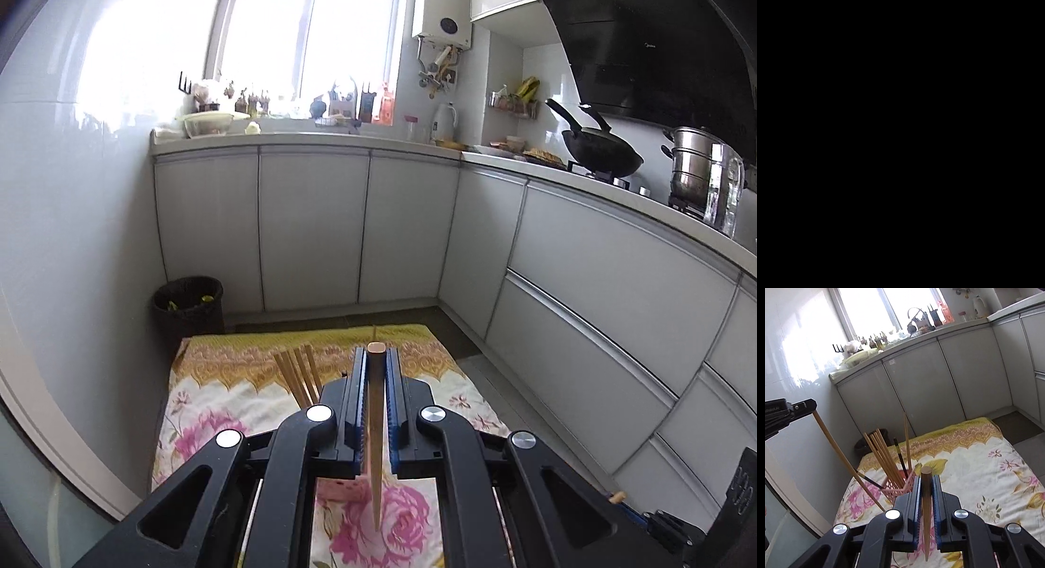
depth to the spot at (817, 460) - 0.797 m.
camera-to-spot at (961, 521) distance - 0.068 m.
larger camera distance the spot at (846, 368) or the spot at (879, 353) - The spot at (846, 368).
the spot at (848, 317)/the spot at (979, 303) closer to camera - The spot at (979, 303).
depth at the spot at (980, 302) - 1.151 m.
